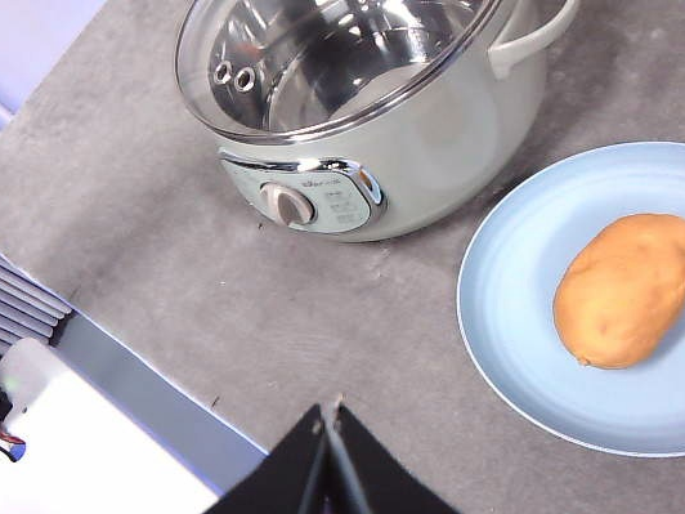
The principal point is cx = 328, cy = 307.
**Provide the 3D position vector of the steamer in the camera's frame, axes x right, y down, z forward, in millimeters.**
(57, -99, 352)

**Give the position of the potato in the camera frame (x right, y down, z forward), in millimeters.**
(156, -9, 306)

